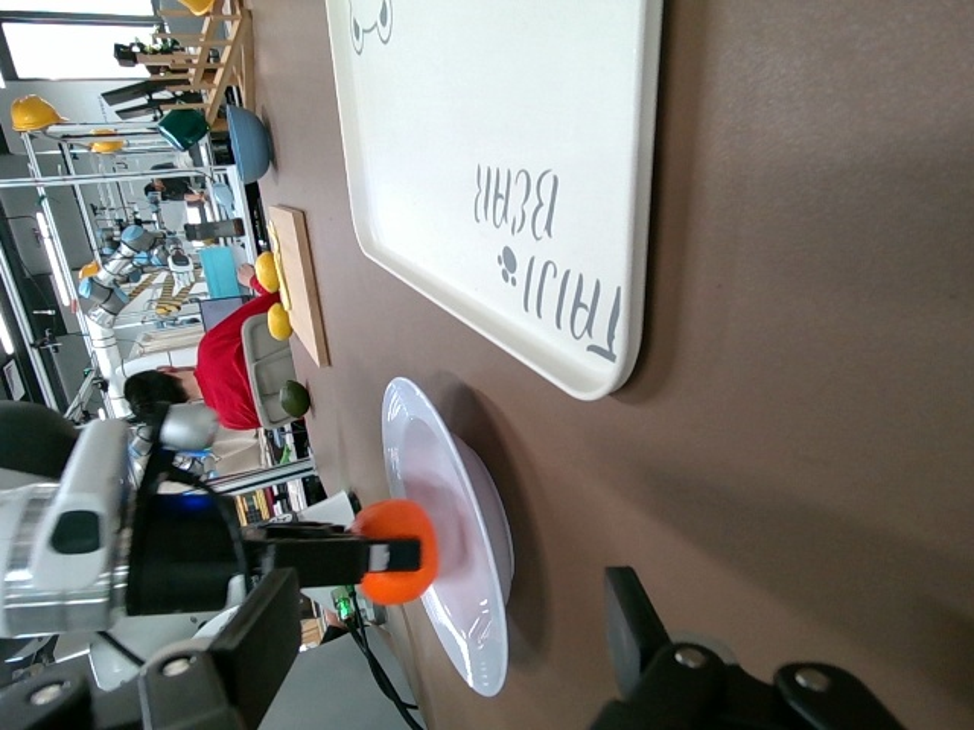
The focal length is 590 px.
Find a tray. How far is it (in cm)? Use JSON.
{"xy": [498, 120], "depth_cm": 27.1}
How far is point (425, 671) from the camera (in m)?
0.739
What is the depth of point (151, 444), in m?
0.369
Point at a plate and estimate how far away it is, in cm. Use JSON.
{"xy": [434, 470], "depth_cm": 43.8}
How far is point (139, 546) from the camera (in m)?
0.339
